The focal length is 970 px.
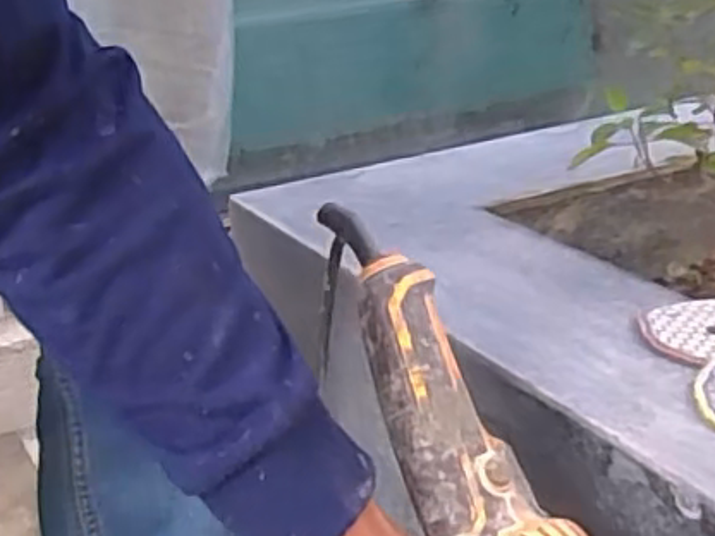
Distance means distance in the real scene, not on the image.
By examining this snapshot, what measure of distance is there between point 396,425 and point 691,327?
23.2 cm

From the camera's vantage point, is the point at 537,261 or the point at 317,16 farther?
the point at 317,16

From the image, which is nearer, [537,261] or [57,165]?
[57,165]

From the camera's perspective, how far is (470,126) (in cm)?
147.2

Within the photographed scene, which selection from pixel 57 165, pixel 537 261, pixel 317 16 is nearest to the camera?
pixel 57 165

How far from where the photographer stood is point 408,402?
1.343 feet

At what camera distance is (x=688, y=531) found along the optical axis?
438mm

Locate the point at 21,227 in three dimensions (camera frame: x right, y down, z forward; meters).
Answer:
(-0.112, -0.014, 0.316)

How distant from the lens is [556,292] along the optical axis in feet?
2.061

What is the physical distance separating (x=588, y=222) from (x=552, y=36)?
0.768m

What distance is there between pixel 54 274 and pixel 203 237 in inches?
2.29

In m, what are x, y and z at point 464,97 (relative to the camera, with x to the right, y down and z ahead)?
(0.158, -0.256, 1.490)

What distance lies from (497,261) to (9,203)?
1.400ft

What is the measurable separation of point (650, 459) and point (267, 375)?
0.654ft

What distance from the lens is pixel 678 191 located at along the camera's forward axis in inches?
34.63

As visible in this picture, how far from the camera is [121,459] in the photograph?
0.624m

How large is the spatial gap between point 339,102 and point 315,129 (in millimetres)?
57

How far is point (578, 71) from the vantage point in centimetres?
155.5

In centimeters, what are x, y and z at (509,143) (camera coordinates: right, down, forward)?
(13.6, -11.3, 90.5)

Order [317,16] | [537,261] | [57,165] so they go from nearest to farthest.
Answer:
[57,165] < [537,261] < [317,16]

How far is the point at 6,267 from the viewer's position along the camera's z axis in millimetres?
323

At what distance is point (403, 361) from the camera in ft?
1.363
